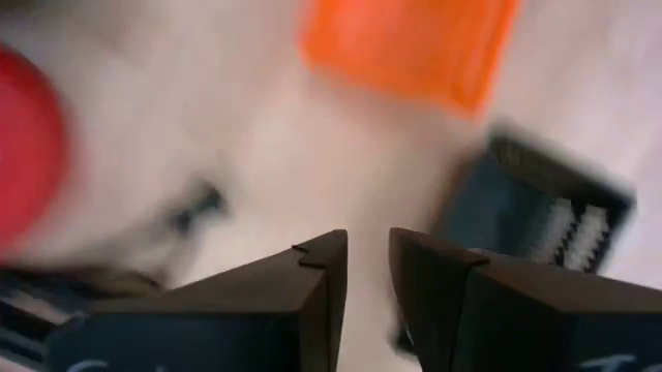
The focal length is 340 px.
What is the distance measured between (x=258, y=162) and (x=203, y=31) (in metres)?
0.097

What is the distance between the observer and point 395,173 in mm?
252

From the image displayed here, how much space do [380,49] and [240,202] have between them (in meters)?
0.150

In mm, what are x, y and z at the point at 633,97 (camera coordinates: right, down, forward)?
(245, -75, 271)

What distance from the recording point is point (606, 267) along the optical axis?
0.914 ft

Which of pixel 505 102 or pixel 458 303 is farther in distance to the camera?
pixel 505 102

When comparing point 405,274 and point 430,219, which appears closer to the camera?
point 405,274

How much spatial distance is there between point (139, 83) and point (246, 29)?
8.2cm

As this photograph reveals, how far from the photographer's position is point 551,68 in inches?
10.27

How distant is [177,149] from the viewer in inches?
9.16

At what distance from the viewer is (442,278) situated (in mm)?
72

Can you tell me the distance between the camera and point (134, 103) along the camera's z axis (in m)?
0.228

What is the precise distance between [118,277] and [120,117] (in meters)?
0.112

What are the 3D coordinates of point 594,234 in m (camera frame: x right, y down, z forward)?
(0.182, 0.032, 0.232)

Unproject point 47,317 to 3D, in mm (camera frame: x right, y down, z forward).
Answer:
(-193, 87, 223)

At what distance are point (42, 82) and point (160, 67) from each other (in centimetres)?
7.2

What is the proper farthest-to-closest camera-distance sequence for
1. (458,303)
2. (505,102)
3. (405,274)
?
1. (505,102)
2. (405,274)
3. (458,303)

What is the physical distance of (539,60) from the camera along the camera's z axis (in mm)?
259

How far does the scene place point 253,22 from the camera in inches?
9.13

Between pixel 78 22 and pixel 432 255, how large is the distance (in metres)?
0.270

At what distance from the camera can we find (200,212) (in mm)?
238

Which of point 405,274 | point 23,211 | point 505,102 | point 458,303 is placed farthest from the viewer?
point 505,102

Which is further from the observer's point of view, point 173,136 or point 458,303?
point 173,136
